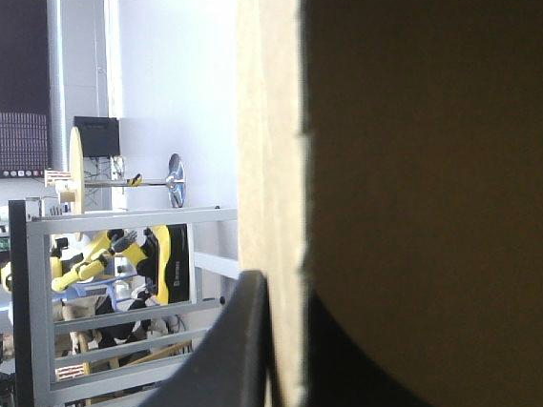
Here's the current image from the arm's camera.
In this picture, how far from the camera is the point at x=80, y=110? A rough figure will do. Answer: Approximately 438 cm.
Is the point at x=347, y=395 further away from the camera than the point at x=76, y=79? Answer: nope
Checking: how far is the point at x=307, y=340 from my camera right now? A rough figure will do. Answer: It's 8 cm away.
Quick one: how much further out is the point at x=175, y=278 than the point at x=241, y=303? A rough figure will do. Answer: That's about 279 cm.
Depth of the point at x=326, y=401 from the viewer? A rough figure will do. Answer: About 7 cm from the camera.
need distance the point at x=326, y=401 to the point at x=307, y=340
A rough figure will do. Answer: About 2 cm apart.
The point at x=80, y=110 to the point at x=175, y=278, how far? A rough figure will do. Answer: Approximately 232 cm.
